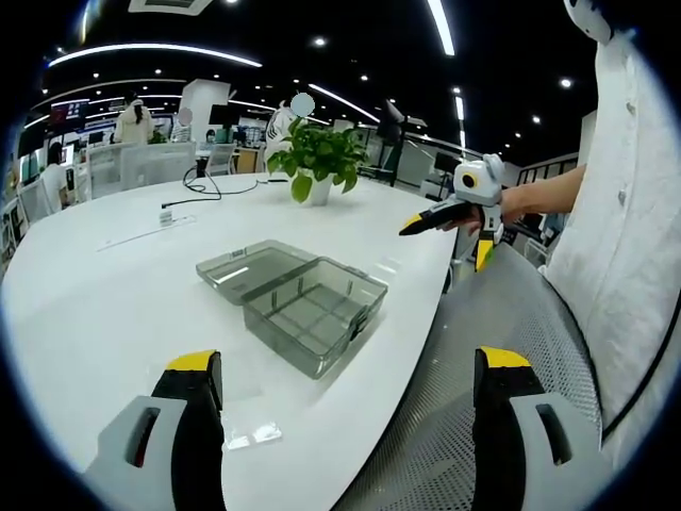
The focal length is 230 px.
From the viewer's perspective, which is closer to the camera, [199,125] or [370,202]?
[370,202]

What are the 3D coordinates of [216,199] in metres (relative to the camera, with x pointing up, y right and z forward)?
(0.189, -0.446, 0.664)

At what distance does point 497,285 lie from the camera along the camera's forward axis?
27.0cm

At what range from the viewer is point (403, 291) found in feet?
1.319

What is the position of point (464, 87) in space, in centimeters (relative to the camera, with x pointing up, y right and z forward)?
(312.4, 221.7, 288.8)

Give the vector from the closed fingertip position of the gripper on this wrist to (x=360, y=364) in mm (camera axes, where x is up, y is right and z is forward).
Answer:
(-68, 13, 120)

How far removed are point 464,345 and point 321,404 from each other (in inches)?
7.28

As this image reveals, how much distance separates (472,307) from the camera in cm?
29.0

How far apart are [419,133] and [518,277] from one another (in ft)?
19.952

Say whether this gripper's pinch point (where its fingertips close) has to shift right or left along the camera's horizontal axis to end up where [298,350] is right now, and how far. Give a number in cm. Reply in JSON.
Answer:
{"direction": "left", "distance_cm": 4.8}

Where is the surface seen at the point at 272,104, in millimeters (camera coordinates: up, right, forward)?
(3757, -1837, 4501)

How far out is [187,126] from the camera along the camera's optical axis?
2.621m

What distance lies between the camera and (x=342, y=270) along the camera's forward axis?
0.340 metres

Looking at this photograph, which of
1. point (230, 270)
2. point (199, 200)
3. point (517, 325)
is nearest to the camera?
point (517, 325)

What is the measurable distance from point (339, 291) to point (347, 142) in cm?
56.4

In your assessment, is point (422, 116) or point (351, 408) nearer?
point (351, 408)

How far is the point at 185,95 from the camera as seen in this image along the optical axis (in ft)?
10.314

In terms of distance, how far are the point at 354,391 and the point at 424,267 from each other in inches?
14.80

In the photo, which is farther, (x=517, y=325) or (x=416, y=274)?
(x=416, y=274)

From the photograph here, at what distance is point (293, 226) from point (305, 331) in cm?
36.9

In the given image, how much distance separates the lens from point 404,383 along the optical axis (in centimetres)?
21.9

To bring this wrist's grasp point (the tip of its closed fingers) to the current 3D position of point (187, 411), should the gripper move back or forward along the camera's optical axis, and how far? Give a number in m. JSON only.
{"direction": "back", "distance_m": 0.068}

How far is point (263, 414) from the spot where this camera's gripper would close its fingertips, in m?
0.123

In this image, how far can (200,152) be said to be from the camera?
2.677 metres

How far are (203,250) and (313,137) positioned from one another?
0.533 m

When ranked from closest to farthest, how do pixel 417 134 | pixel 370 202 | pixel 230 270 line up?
pixel 230 270 → pixel 370 202 → pixel 417 134

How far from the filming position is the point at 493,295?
265 millimetres
